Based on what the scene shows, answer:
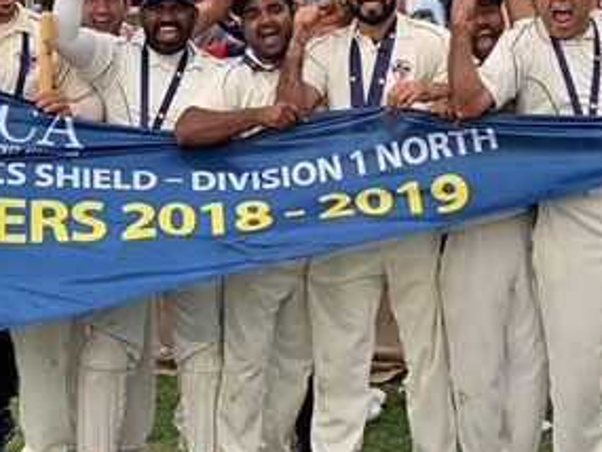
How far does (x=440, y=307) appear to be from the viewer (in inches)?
259

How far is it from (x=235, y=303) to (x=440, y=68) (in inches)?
48.0

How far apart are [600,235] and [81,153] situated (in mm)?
2001

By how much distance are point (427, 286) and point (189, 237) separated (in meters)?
0.95

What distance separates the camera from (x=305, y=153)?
6.49 m

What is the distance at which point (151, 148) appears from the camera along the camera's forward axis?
21.2ft

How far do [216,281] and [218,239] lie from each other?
0.96 ft

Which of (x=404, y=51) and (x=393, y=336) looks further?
(x=393, y=336)

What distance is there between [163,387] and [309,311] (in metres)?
2.62

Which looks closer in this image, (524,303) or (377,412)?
(524,303)

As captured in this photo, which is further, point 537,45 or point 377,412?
point 377,412

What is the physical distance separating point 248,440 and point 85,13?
190cm

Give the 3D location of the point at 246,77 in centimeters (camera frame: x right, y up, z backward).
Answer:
(-22, 59, -657)

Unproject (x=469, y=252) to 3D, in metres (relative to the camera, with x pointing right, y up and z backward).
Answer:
(0.65, -0.10, -6.51)

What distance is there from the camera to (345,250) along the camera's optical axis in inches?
256

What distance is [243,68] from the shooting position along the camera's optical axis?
6576 mm

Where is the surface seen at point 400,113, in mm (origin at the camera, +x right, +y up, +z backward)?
(380, 434, -6459)

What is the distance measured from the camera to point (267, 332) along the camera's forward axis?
664 cm

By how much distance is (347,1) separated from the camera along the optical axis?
6546 mm

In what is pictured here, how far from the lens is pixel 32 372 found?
6574mm

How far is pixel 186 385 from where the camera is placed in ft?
22.0
